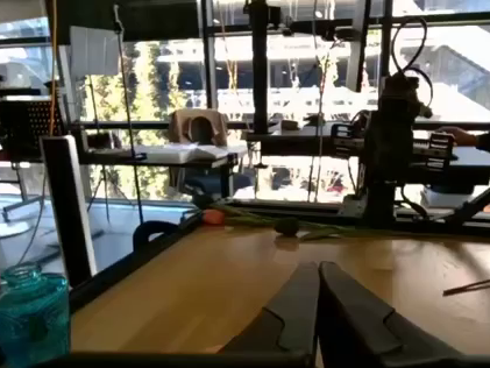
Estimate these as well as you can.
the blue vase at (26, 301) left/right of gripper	left
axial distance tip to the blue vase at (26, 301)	197 millimetres
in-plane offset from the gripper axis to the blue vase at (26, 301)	248 millimetres to the left; 137 millimetres down
